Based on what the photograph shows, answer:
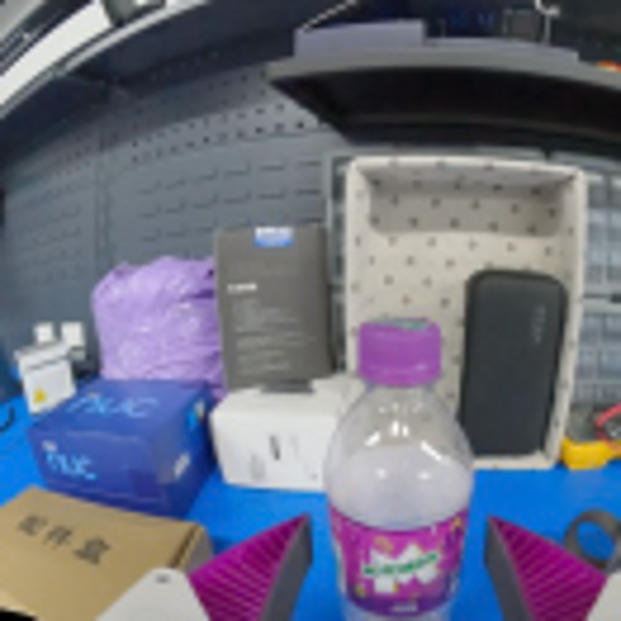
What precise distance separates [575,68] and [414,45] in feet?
0.564

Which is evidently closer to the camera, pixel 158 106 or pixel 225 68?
pixel 225 68

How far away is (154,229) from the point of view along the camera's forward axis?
0.791 meters

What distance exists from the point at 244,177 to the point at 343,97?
0.977ft

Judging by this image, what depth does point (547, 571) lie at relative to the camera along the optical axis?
0.088m

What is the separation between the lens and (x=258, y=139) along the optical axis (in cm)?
69.6

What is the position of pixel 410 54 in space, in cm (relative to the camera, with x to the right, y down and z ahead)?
(7.8, -24.4, 32.8)

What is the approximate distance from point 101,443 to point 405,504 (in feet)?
1.125

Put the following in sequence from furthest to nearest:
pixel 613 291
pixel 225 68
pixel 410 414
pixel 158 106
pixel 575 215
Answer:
pixel 158 106 → pixel 225 68 → pixel 613 291 → pixel 575 215 → pixel 410 414

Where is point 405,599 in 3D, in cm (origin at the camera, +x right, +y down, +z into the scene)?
(3.3, 11.6, 13.5)

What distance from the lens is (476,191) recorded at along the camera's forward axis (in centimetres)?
44.3

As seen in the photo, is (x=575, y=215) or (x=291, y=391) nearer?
(x=575, y=215)

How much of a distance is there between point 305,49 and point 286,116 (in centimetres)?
26.8

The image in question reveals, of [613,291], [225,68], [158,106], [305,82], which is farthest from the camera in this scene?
[158,106]

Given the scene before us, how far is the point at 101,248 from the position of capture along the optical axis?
84.3cm

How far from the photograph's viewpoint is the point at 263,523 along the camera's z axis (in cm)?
37.6

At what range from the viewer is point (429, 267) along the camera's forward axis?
18.79 inches

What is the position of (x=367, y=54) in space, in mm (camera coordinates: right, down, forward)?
(40, -247, 340)

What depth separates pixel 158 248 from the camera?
795 mm

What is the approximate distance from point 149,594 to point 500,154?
521 mm

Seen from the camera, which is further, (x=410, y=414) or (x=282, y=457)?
(x=282, y=457)

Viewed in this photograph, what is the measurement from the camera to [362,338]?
5.37 inches

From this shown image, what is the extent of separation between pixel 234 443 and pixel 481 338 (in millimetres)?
289
